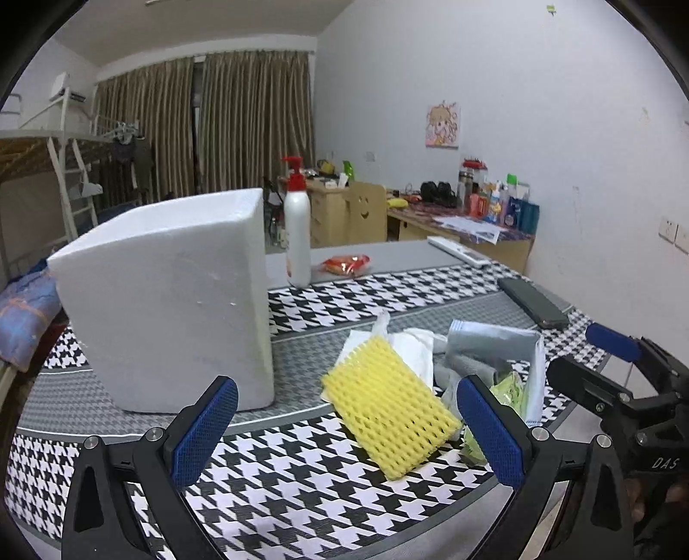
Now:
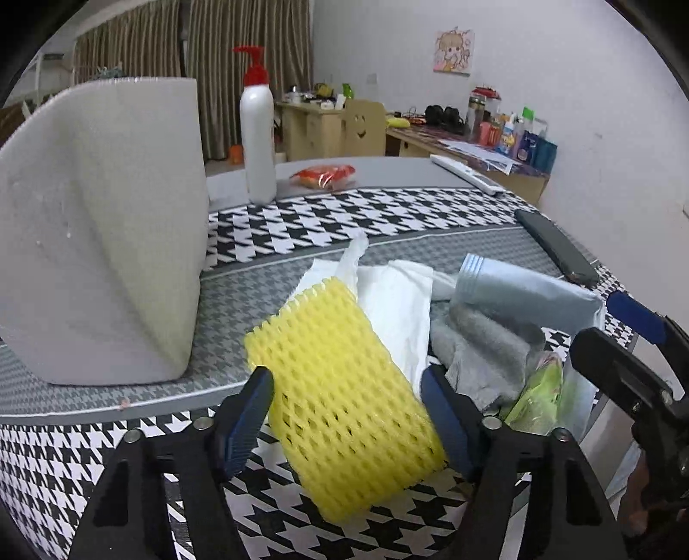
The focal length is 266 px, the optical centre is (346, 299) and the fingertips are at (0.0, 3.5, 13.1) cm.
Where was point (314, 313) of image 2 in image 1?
[367, 358]
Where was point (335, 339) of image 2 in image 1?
[384, 373]
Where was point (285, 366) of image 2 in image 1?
[354, 391]
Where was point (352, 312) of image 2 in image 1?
[392, 355]
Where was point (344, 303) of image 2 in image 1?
[385, 350]
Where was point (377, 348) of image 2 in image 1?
[412, 377]
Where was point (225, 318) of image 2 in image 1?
[294, 368]
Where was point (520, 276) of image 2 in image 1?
[487, 329]
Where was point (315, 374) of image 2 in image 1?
[374, 394]
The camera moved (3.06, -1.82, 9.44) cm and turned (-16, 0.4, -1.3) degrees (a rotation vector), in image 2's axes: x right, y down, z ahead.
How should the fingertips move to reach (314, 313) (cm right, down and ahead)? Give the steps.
In image 1: (367, 358)
Lens distortion: small
Corrected for the turn = (367, 358) rotated by (16, -0.4, 1.3) degrees = (364, 283)
Shift in x = 364 - 314 = 50 px
Pixels from centre = 364 - 346 = 18 px
Depth = (focal length * move right - pixels from centre * move ahead) / shift = (266 * 3.06 - 18 * 9.44) / 50 = (813.96 - 169.92) / 50 = 644.04 / 50 = 12.9 cm
Right of the camera = (x - centre x) * depth / focal length = (314 - 346) * 12.9 / 266 = -1.6 cm
Down from the camera = (y - centre y) * depth / focal length = (313 - 299) * 12.9 / 266 = 0.7 cm
Offset = (right, down, depth) - fingertips = (-1.6, 0.7, 12.9) - (0.0, 3.5, 13.1) = (-1.6, -2.8, -0.2) cm
Between the fingers? no
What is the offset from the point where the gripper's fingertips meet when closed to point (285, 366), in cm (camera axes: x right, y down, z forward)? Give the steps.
In image 1: (354, 391)
Lens distortion: small
Corrected for the turn = (354, 391) rotated by (16, -0.4, 1.3) degrees = (351, 313)
Shift in x = 351 - 285 = 66 px
Pixels from centre = 351 - 346 = 5 px
Depth = (focal length * move right - pixels from centre * move ahead) / shift = (266 * 3.06 - 5 * 9.44) / 66 = (813.96 - 47.2) / 66 = 766.76 / 66 = 11.6 cm
Right of the camera ~ -2.8 cm
Down from the camera ~ 3.0 cm
Offset = (right, down, depth) - fingertips = (-2.8, 3.0, 11.6) - (0.0, 3.5, 13.1) = (-2.8, -0.5, -1.5) cm
Between the fingers? maybe
